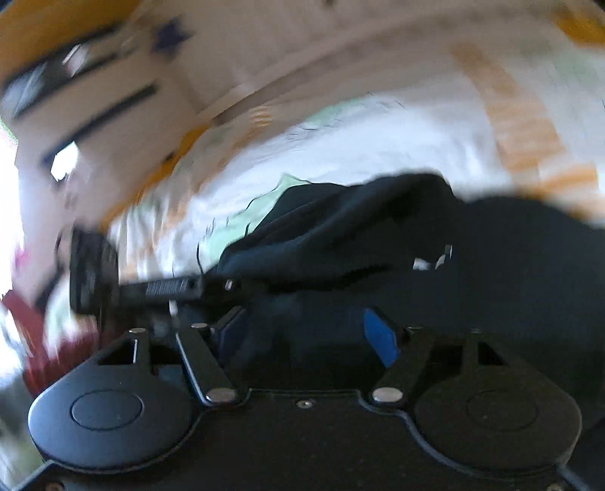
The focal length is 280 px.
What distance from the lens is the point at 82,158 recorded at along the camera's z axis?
82.2 centimetres

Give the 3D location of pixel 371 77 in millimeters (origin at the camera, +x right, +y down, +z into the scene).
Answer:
(198, -541, 758)

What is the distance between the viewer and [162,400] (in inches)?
1.95

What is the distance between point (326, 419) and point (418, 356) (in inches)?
1.44

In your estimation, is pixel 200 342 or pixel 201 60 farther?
pixel 201 60

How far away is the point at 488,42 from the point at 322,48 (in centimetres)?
57.4

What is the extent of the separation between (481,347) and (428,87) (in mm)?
652

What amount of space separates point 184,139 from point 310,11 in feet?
2.696

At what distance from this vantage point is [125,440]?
0.114ft

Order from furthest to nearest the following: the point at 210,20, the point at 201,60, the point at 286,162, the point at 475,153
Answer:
the point at 201,60 > the point at 210,20 > the point at 286,162 > the point at 475,153

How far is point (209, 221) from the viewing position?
1.993 ft

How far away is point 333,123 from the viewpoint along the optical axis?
2.113ft

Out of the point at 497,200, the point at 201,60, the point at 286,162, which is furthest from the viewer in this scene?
the point at 201,60

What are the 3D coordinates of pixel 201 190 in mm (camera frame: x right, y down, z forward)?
(-329, -172, 802)

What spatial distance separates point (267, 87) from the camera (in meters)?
1.041

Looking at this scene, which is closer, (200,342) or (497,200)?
(200,342)

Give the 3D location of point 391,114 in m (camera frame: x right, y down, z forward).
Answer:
(0.167, -0.269, 0.505)

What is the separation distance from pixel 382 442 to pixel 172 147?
4.556 feet

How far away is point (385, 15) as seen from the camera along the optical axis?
2.129 feet

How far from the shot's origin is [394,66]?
0.716m

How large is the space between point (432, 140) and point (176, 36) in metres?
1.326

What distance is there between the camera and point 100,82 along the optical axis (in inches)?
32.61

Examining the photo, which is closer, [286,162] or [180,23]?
[286,162]
